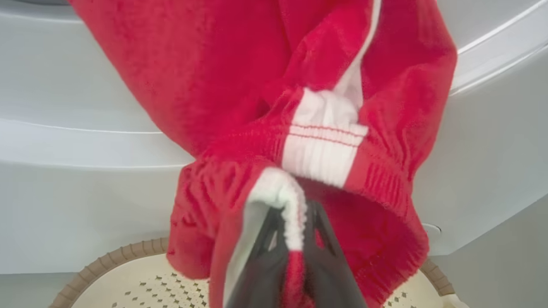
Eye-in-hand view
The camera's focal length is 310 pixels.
Q1. Estimate how far from the lens point column 15, row 105 is. (Unit: millimeters) Return JSON.
A1. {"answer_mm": 181}

Q2. delta depth point column 547, row 269 vs point column 21, row 86 (millimeters)? Return JSON.
A2. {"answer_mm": 217}

Q3. Point column 544, row 276 vs point column 469, row 74: is the first one nearer the camera? Return JSON.
A3. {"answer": false}

